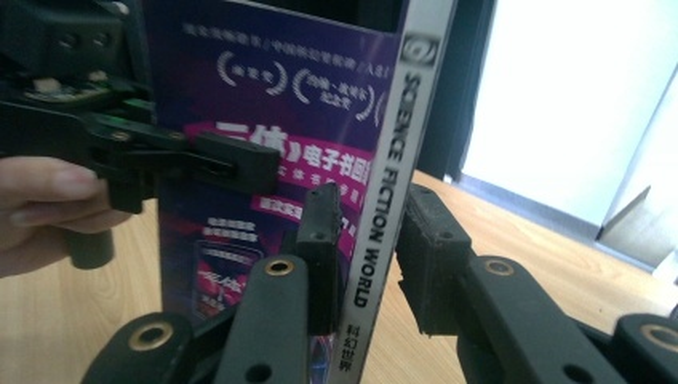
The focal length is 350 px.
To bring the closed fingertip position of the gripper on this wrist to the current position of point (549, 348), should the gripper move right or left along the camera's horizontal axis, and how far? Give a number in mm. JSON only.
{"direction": "right", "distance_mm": 21}

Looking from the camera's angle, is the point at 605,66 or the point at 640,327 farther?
the point at 605,66

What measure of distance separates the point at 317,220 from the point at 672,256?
6.411ft

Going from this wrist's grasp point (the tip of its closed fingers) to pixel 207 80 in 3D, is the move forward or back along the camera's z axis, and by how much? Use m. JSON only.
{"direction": "forward", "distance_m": 0.035}

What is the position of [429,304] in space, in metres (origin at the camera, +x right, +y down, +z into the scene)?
(0.020, 0.025, 0.077)

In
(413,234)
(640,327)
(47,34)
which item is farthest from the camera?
(47,34)

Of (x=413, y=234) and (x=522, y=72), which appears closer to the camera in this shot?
(x=413, y=234)

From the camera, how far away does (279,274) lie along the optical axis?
0.07 metres

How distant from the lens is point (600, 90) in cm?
143.1

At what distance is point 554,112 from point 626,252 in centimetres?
68.0

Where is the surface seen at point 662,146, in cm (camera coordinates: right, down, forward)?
(147.9, -21.1, 156.8)

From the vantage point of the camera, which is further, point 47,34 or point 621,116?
point 621,116

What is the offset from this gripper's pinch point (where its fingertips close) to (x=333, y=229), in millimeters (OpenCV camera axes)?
(-10, 0, -34)

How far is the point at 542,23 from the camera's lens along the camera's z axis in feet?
5.06

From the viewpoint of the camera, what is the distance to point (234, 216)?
170 mm

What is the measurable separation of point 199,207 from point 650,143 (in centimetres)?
189.8

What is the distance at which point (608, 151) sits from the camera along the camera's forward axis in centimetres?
146.5

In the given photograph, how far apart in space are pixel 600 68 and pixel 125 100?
177.4 cm

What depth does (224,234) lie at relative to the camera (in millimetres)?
174

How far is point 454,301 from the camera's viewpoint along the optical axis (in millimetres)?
76

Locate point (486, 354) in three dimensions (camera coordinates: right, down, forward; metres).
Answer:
(0.029, 0.031, 0.066)

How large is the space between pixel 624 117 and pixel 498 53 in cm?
62.6

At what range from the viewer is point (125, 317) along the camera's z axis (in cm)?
31.6

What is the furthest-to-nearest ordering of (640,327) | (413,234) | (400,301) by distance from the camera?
(400,301) → (413,234) → (640,327)

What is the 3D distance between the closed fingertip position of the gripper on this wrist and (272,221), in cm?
7.0

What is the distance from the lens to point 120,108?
0.583 ft

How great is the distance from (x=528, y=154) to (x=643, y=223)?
2.080 ft
